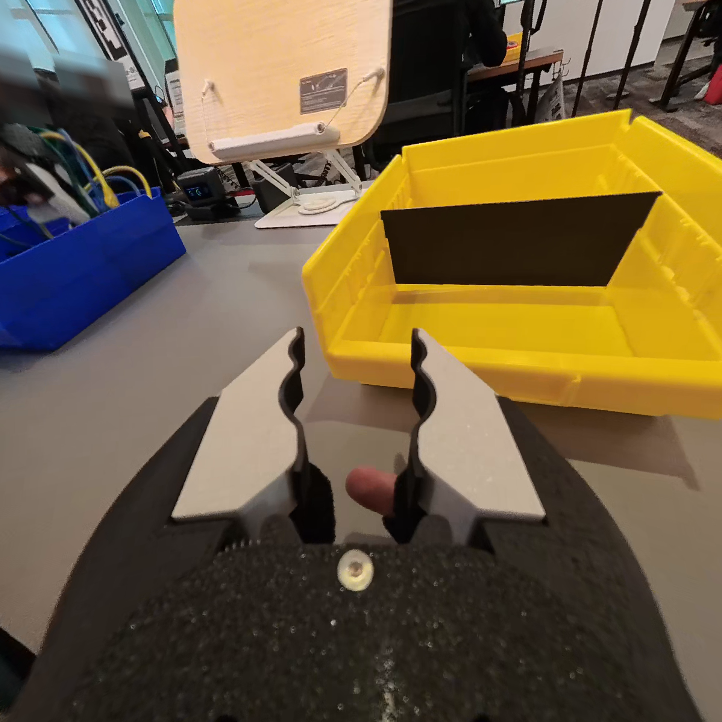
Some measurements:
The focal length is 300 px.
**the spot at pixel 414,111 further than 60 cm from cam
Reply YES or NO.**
YES.

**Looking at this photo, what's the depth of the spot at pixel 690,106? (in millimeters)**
Around 2786 mm.

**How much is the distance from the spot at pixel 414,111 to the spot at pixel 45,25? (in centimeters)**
Around 562.9 cm.

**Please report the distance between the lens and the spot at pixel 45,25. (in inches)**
Around 149.6 in.

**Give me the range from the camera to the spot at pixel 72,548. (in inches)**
Around 7.4 in.

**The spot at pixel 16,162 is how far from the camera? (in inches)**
Around 14.9 in.

